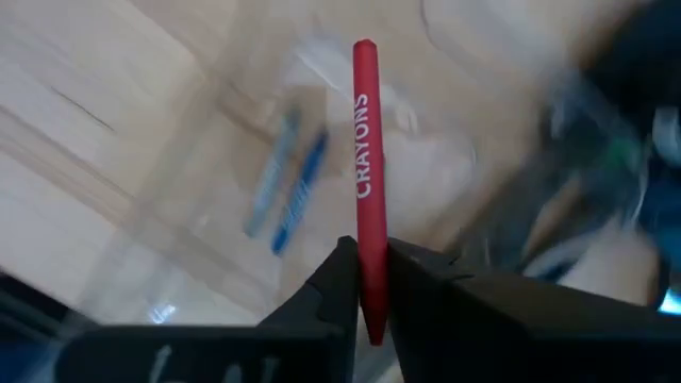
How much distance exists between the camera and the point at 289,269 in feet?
0.788

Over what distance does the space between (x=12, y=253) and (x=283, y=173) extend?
18.5cm

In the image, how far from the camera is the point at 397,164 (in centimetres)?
23.0

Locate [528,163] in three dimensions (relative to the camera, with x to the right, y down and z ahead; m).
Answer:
(0.131, -0.018, 0.239)

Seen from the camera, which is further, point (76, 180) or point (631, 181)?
point (631, 181)

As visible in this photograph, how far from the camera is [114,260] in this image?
0.230 metres

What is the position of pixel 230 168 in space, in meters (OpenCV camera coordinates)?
(-0.072, -0.013, 0.221)

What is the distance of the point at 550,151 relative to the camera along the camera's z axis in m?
0.238

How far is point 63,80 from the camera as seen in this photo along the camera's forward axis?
0.652 ft

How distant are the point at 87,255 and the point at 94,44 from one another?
0.442ft

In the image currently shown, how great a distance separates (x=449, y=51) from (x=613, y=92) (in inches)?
4.25

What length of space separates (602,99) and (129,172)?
1.019 feet

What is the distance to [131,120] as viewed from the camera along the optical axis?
8.19 inches

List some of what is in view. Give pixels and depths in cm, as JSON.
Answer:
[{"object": "smooth red crayon", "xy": [365, 160], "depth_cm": 9.4}]

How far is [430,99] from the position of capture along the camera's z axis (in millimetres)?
222

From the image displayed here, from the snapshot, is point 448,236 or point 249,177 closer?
point 249,177

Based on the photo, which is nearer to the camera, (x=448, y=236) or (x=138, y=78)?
(x=138, y=78)

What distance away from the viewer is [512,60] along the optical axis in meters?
0.221
